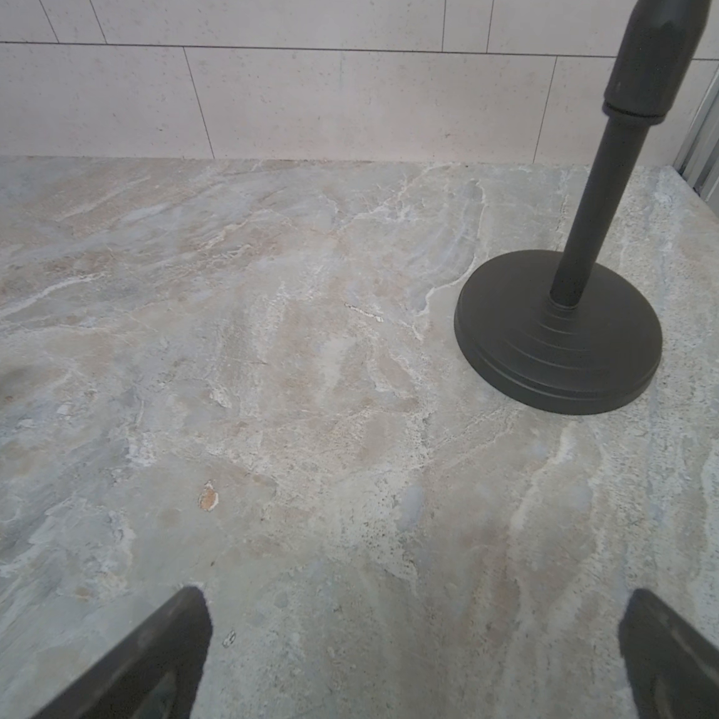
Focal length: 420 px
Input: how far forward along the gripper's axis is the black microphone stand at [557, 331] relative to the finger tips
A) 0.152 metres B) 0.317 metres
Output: A
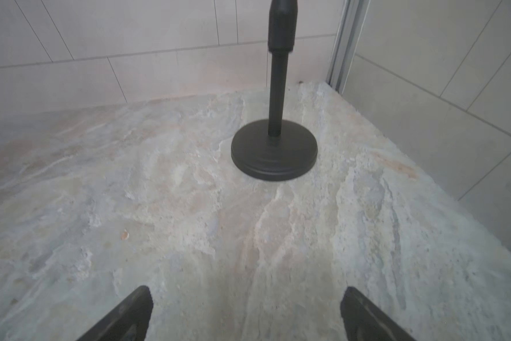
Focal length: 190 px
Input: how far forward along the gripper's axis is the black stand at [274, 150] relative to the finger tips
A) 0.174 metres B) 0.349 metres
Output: A
